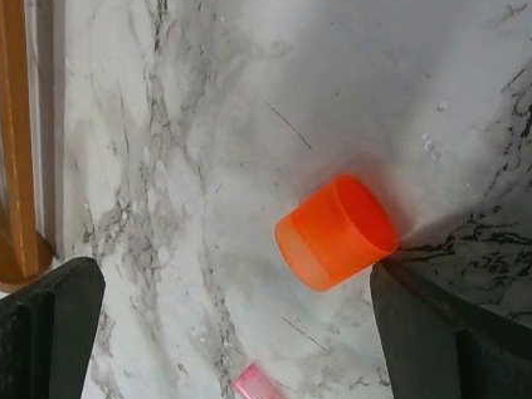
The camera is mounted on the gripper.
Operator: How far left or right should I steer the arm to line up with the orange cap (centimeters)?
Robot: right: 3.0 centimetres
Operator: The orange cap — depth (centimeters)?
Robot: roughly 13.6 centimetres
